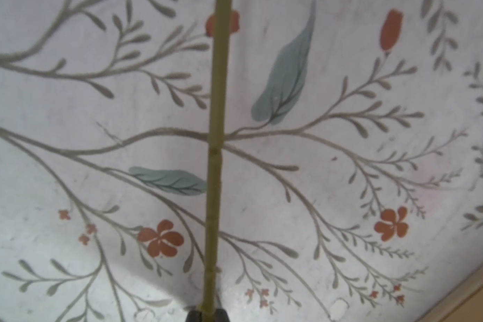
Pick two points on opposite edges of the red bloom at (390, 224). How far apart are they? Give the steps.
Real size ≈ 1.2 cm
Endpoints: (374, 227), (403, 222)
Apparent size = sqrt((403 - 374)^2 + (227 - 222)^2) = 29 px
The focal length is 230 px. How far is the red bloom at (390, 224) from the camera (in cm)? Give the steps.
Depth = focal length * real size / apparent size = 230 * 1.2 / 29 = 9.5 cm
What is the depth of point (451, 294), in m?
0.107
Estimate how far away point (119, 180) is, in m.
0.081
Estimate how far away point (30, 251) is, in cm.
8.8
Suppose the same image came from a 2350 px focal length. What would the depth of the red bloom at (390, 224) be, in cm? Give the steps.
Depth = focal length * real size / apparent size = 2350 * 1.2 / 29 = 97.2 cm
